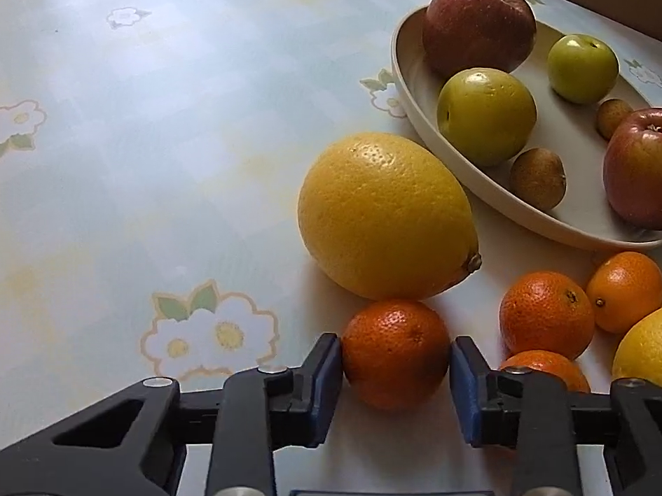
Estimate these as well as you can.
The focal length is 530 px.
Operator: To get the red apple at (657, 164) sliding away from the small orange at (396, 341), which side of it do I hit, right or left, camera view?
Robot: left
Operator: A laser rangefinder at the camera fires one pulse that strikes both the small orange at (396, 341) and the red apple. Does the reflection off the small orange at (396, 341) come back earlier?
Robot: yes
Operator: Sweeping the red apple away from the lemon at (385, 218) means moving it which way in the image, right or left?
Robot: right
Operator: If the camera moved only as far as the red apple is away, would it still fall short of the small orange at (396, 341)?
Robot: no
